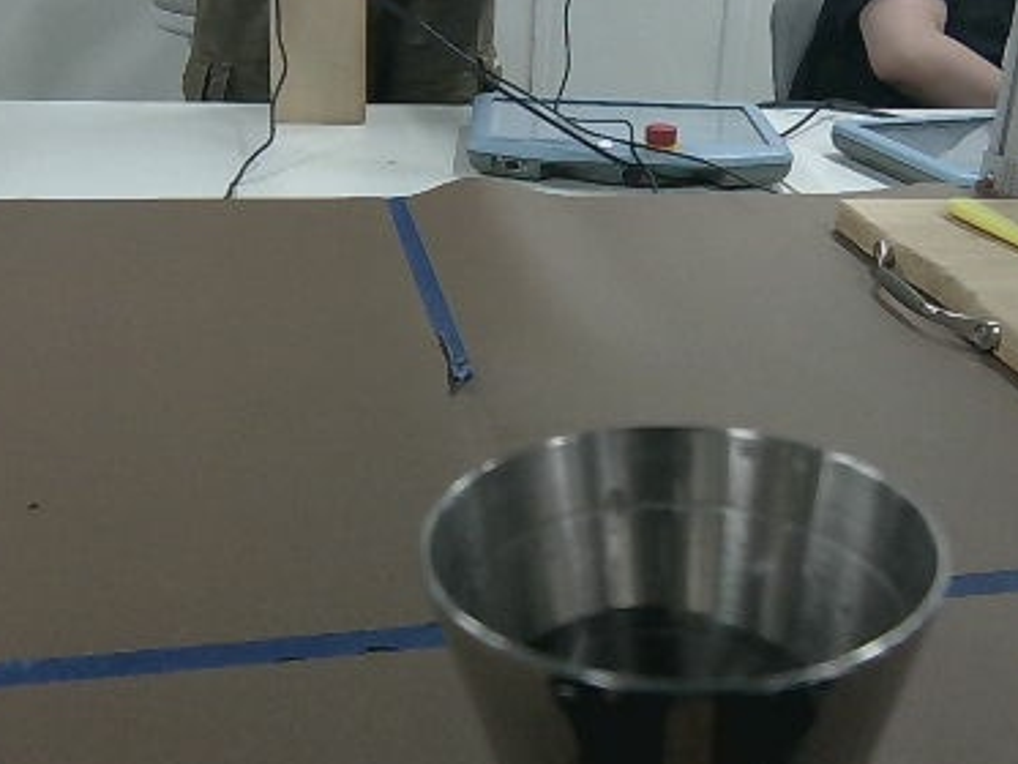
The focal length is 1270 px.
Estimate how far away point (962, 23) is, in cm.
178.7
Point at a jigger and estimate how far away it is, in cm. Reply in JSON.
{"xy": [686, 609], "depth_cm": 20.9}
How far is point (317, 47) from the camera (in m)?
1.251
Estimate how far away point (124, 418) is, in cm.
44.8
